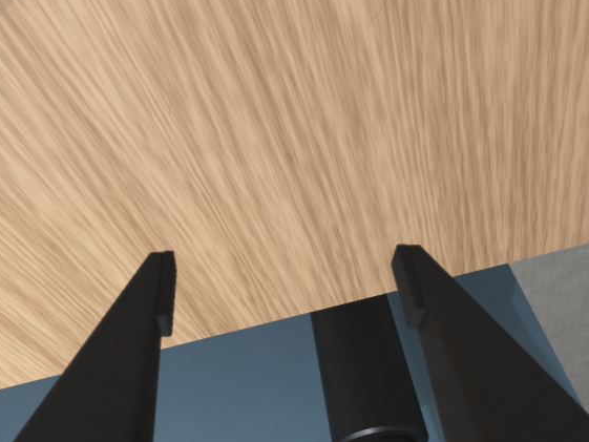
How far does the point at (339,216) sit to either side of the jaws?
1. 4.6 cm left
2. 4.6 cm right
2. 4.6 cm right

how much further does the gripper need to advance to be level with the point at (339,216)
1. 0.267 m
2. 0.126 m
2. 0.126 m

